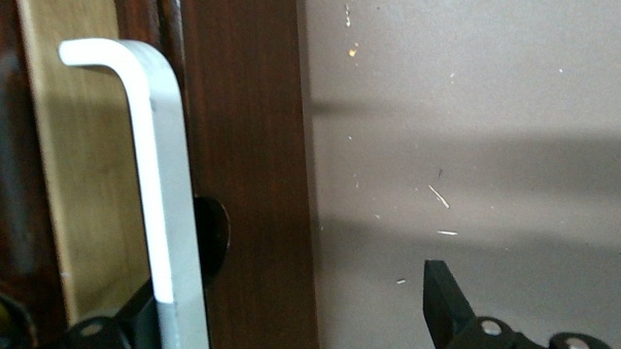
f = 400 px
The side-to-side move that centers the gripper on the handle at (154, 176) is 39 mm to the left.
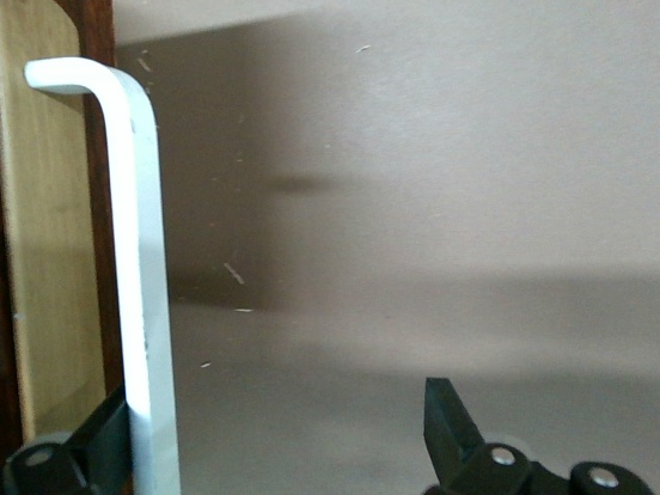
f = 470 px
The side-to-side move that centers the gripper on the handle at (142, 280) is 36 mm to the left.
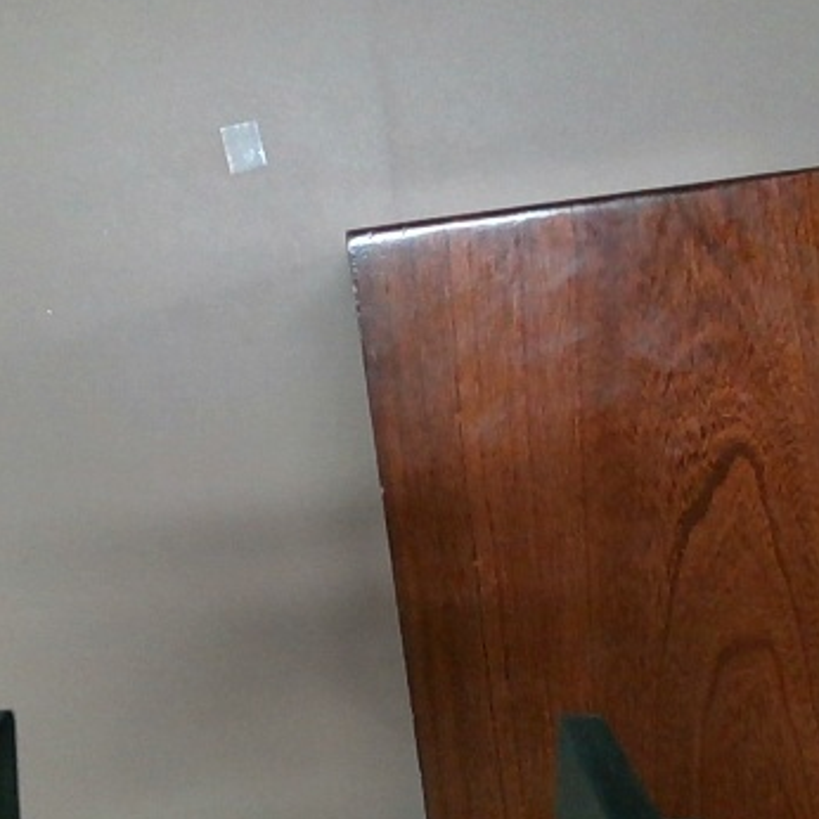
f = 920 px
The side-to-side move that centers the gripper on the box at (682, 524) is 158 mm to the right.
